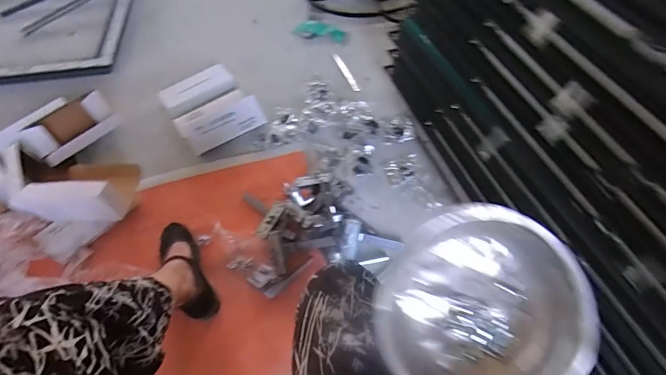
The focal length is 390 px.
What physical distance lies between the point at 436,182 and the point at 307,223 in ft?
1.23

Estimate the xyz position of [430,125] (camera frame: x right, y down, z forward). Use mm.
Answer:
(267, -169, 1076)

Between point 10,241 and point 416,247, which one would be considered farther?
point 10,241

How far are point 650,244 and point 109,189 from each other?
1069 mm

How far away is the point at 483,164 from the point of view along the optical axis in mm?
883

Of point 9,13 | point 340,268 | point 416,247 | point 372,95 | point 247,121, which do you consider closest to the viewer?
point 416,247

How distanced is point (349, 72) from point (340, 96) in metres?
0.13

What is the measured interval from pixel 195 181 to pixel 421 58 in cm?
68.7

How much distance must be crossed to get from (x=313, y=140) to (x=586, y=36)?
70.2 centimetres

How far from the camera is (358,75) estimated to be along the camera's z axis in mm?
1329

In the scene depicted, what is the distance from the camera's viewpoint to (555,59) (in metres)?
0.65

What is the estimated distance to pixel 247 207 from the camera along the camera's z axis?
104.1 cm

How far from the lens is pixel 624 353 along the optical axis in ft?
2.22

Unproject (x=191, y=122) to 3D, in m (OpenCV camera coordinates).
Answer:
(-0.400, -0.184, 1.113)

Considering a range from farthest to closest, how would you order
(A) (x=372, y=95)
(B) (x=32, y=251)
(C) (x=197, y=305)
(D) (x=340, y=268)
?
(A) (x=372, y=95) → (B) (x=32, y=251) → (C) (x=197, y=305) → (D) (x=340, y=268)

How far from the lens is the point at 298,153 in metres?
1.12

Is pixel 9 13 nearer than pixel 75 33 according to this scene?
No

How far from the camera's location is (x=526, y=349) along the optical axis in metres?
0.37

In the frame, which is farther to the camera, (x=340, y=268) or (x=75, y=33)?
(x=75, y=33)

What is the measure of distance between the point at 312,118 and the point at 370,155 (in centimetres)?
21.2

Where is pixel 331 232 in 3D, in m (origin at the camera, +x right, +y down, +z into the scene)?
(-0.004, 0.107, 0.937)

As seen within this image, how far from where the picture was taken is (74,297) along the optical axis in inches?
17.85

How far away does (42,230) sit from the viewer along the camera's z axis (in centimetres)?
93.3
